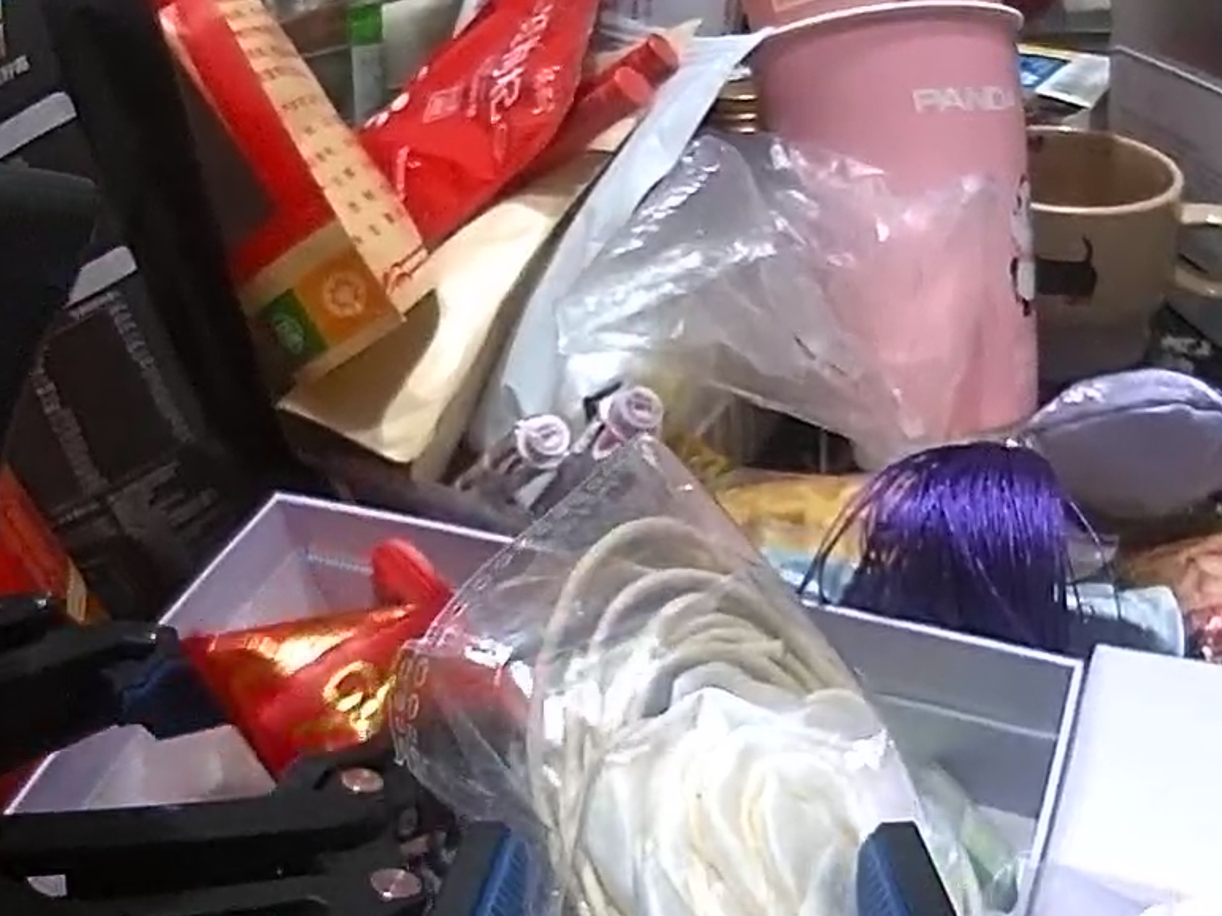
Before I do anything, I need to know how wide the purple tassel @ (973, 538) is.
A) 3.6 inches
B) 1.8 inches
B
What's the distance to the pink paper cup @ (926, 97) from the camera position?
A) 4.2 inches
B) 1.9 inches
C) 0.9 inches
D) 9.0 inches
D
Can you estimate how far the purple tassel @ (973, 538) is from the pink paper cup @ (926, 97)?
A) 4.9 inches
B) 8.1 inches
A
